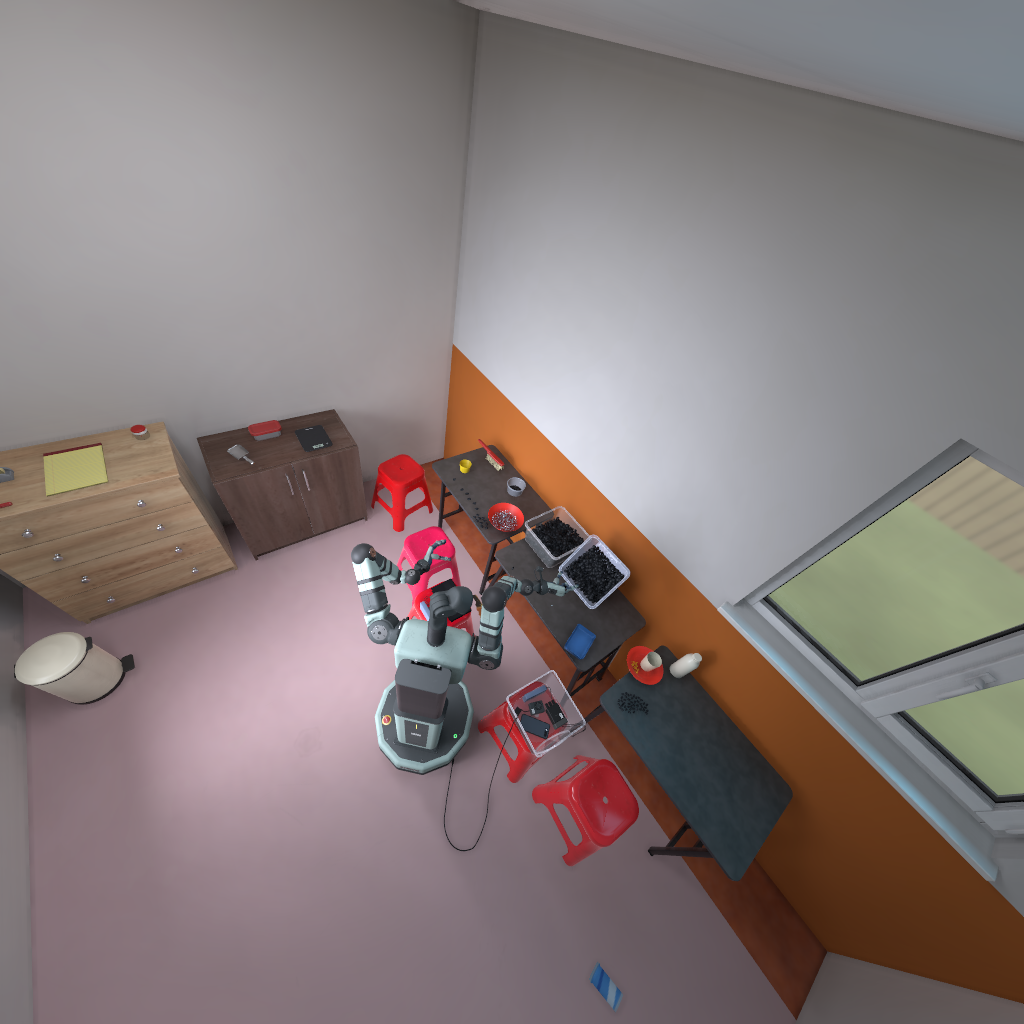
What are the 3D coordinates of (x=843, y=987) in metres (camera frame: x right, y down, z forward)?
(1.533, 2.199, 1.807)

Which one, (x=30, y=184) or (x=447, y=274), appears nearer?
(x=30, y=184)

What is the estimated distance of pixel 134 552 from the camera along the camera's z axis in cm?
212.8

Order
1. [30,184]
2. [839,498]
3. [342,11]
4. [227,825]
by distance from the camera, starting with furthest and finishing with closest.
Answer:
[227,825], [342,11], [30,184], [839,498]

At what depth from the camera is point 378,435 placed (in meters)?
3.11

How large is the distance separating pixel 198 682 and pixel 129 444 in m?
1.35

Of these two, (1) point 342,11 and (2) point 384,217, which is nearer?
(1) point 342,11

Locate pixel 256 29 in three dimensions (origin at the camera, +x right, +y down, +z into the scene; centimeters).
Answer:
(-93.7, -177.0, 143.3)

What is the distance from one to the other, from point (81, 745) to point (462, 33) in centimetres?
384.7

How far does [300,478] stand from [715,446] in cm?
231.0

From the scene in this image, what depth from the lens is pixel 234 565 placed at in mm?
2608

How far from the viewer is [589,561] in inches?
85.23

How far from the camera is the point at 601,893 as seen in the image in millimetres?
1979

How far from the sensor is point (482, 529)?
92.77 inches

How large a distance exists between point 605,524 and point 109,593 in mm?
2846

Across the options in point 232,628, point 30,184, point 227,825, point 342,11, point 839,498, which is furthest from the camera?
point 232,628

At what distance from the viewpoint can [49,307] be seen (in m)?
1.62

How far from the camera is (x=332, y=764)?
210.1cm

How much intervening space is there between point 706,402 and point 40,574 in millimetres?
3192

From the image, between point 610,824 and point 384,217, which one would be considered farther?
point 384,217

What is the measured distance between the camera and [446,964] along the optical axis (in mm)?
1729

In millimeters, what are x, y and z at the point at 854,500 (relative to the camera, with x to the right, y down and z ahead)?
(1097, -37, 1252)

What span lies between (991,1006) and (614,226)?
3227 millimetres
